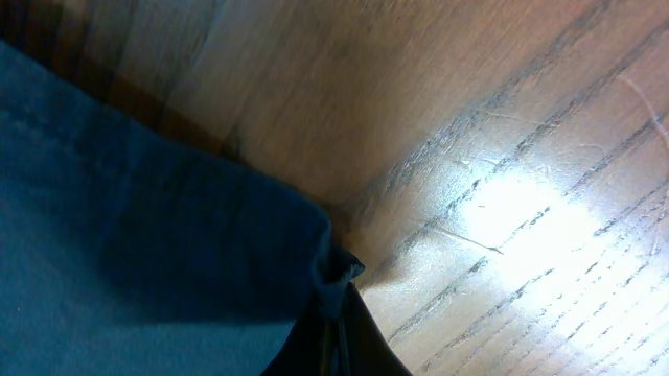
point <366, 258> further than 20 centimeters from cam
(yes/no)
No.
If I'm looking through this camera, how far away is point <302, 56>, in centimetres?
7.9 centimeters.
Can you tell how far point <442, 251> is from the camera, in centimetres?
9.5 centimeters.
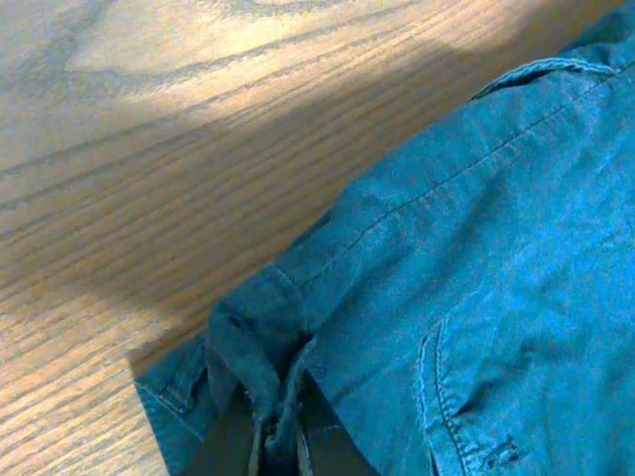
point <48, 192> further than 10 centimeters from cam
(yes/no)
Yes.
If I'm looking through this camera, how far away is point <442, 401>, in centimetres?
19.2 centimeters.
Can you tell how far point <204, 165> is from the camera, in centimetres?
19.3 centimeters.
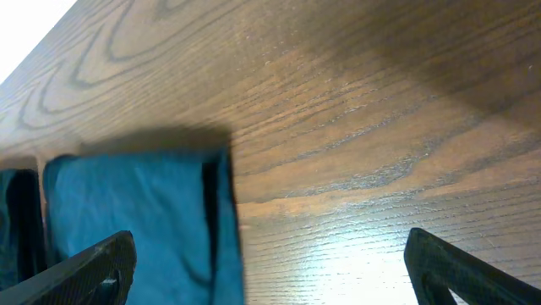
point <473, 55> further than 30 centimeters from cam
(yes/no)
No.
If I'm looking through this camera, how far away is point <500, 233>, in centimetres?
15.9 centimeters.
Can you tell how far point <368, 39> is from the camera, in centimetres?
19.2 centimeters.
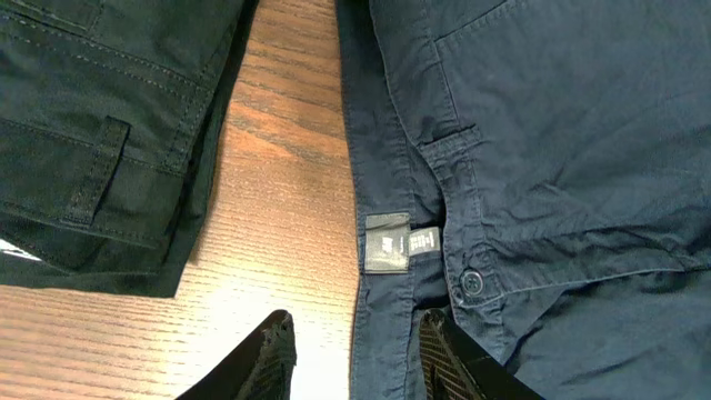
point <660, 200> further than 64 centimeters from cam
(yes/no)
No.
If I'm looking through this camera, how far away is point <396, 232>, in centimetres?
24.3 centimeters.
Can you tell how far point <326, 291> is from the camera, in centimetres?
24.1 centimeters.
